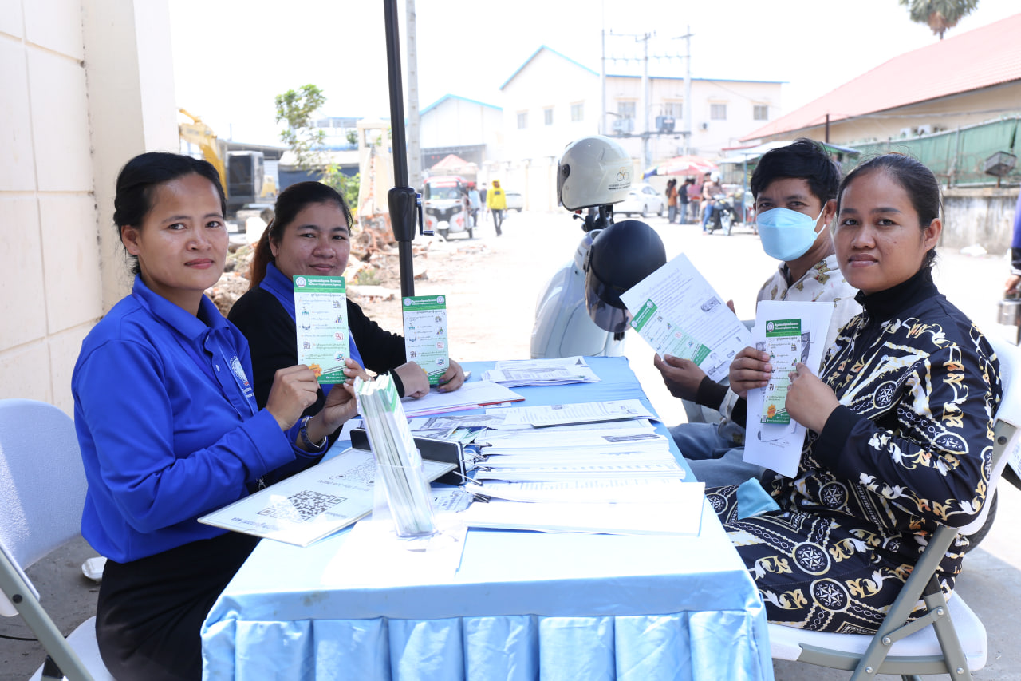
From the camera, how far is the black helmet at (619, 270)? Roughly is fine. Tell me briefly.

257 cm from the camera.

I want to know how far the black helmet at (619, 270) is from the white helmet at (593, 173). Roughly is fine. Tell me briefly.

approx 52 cm

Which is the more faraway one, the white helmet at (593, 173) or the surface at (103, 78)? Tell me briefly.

The surface at (103, 78) is deeper.

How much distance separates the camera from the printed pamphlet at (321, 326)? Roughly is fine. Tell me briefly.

About 194 cm from the camera.

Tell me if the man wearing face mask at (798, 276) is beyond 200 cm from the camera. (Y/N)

Y.

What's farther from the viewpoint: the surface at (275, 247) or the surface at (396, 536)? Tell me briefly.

Looks like the surface at (275, 247).

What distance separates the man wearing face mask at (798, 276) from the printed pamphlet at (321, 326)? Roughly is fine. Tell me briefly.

My estimate is 117 cm.

